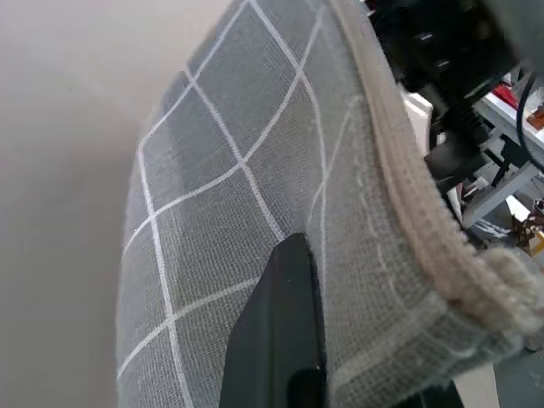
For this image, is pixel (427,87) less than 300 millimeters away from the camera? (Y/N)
Y
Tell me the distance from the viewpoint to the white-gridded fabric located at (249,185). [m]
0.119 meters
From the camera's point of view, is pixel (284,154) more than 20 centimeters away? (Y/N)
N
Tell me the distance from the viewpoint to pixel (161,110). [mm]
177 millimeters
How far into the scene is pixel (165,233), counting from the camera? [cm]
12.8 centimeters
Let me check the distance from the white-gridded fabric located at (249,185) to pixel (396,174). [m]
0.063 meters
